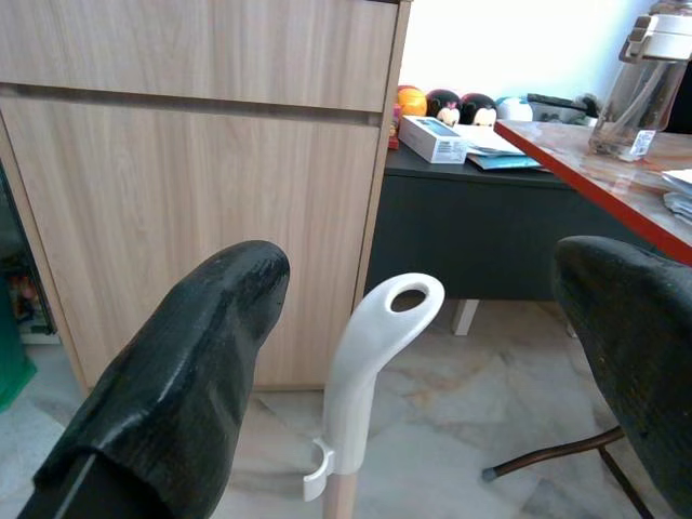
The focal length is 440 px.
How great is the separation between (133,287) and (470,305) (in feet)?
2.880

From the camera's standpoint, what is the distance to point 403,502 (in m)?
0.857

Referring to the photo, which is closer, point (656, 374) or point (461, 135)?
point (656, 374)

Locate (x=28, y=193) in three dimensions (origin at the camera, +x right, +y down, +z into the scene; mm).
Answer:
(-490, -98, 668)

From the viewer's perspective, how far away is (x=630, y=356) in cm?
7.5

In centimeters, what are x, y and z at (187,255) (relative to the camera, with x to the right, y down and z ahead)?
(-27.7, -0.2, 76.0)

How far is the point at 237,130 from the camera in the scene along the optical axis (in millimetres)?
653

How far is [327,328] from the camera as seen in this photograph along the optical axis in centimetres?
88.9

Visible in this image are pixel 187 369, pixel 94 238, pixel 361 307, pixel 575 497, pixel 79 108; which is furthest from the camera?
pixel 575 497

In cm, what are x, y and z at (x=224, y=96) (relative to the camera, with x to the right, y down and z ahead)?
(-17.6, -23.0, 62.5)

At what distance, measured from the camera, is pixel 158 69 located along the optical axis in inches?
23.41

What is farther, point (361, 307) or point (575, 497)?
point (575, 497)

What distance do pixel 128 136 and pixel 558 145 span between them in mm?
672

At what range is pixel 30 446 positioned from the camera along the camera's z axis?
87.5 cm

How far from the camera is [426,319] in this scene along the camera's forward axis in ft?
0.556

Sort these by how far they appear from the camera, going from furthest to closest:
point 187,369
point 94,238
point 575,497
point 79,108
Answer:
1. point 575,497
2. point 94,238
3. point 79,108
4. point 187,369

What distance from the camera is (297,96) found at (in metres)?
0.637

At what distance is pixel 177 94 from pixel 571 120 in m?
1.135

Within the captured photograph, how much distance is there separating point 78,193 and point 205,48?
12.05 inches

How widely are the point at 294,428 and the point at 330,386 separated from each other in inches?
33.94

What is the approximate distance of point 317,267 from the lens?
31.71 inches

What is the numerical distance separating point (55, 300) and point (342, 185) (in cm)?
55.0

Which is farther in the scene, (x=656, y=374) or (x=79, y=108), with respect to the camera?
(x=79, y=108)
